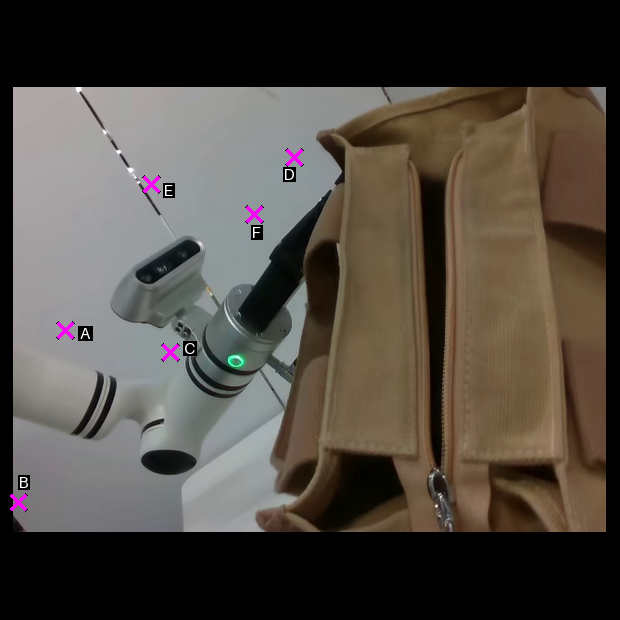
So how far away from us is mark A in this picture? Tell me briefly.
I'd estimate 77 cm.
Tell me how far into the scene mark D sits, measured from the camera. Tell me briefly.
The camera is 87 cm from mark D.
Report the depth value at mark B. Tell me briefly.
Somewhere near 77 cm.
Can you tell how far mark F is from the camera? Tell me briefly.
85 cm, roughly.
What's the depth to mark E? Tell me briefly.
80 cm or so.
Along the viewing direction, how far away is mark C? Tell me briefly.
I'd say 82 cm.
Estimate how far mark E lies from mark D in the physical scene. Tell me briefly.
It comes to 22 cm.
